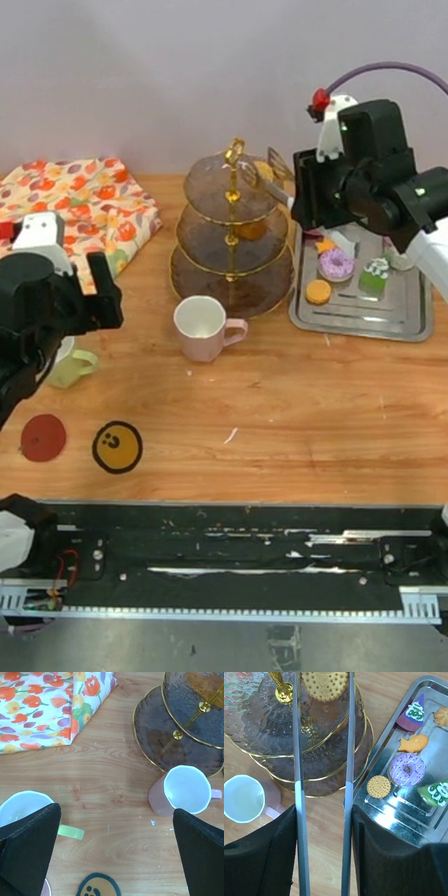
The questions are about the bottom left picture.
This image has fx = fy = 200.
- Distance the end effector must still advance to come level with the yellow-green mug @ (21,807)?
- 9.1cm.
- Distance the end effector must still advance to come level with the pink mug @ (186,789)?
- 15.5cm.
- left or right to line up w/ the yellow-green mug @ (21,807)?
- Left.
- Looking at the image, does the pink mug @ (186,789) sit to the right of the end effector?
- Yes.
